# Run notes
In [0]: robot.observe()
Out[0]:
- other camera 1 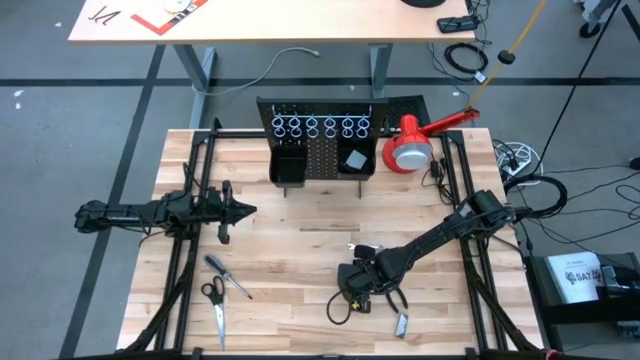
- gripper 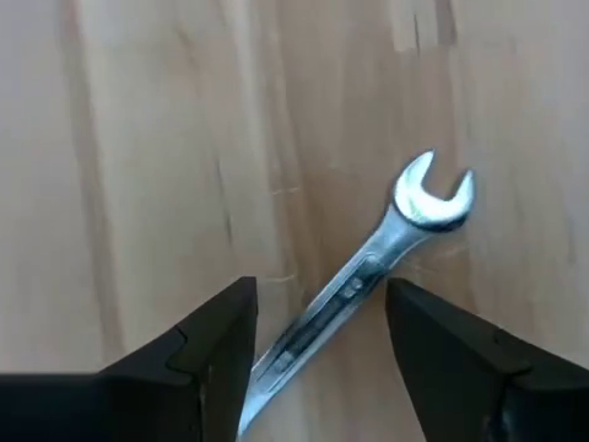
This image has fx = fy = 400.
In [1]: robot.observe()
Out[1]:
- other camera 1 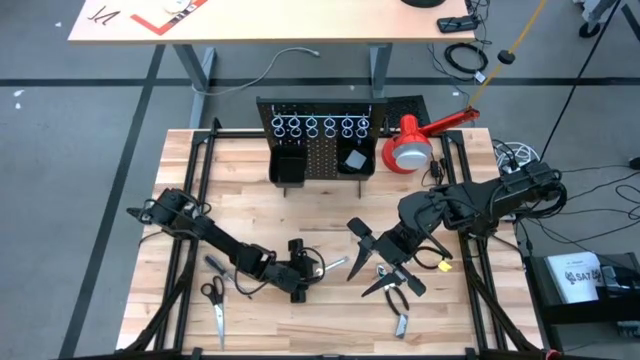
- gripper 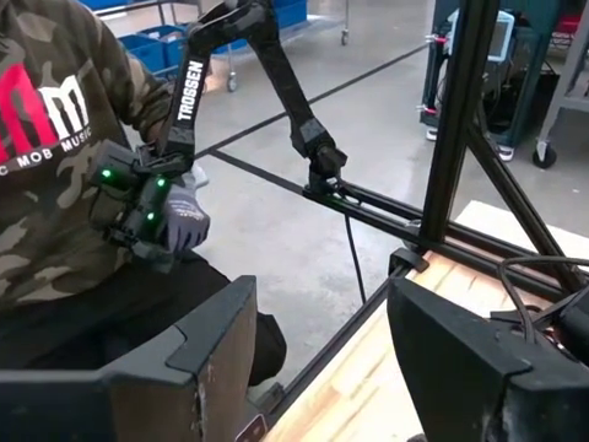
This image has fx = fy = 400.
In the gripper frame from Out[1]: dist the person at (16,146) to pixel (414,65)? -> About 3.817 m
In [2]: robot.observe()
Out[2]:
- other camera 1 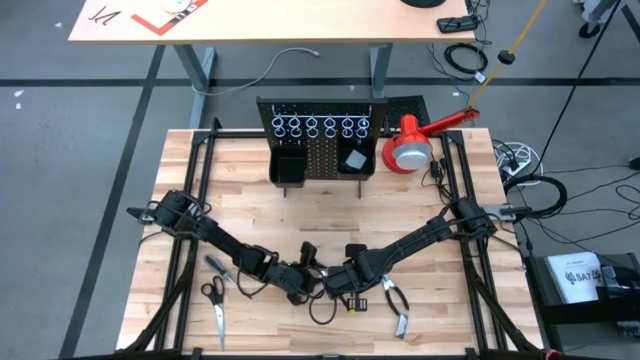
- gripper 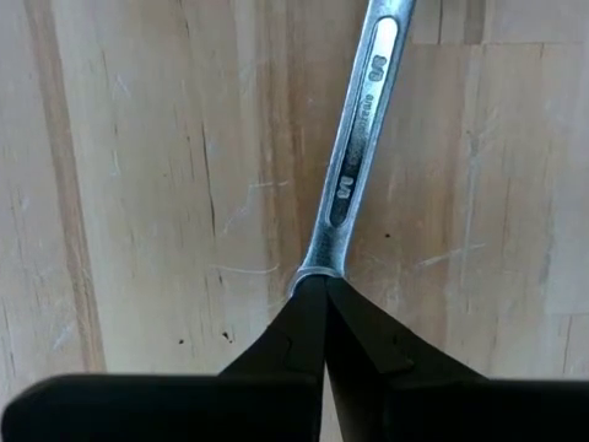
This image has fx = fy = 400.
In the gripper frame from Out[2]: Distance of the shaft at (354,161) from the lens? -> About 0.097 m
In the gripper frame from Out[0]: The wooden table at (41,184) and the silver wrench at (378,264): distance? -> About 0.099 m
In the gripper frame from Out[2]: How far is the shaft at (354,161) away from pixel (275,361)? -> About 0.055 m
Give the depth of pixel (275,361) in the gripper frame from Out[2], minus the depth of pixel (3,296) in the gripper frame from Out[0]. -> -0.054 m
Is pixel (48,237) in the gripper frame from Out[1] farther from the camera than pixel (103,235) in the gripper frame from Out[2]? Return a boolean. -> True
